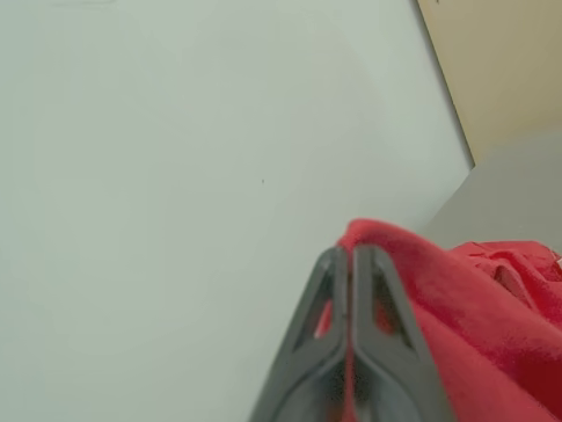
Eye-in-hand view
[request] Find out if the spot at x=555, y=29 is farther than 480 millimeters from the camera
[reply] yep
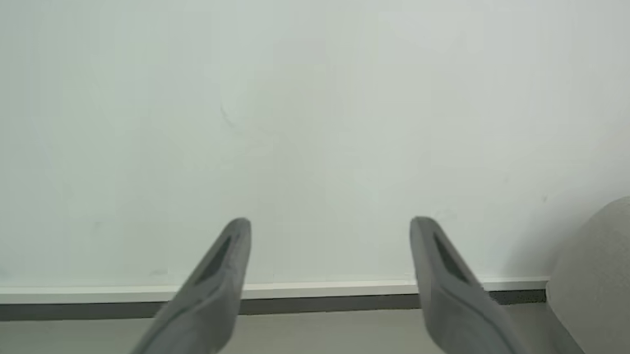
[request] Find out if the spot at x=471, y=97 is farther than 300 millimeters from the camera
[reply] yep
